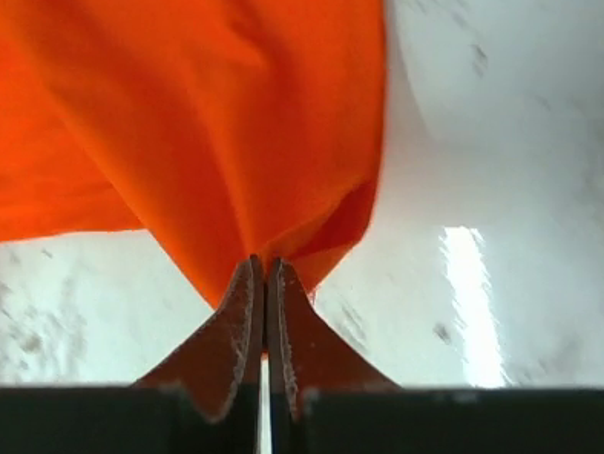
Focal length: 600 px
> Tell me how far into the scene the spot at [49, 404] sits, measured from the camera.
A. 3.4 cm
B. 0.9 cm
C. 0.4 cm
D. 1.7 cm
A.
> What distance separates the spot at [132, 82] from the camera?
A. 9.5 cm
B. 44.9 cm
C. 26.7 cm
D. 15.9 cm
C.
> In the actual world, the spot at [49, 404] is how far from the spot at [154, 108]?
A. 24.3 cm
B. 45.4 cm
A.
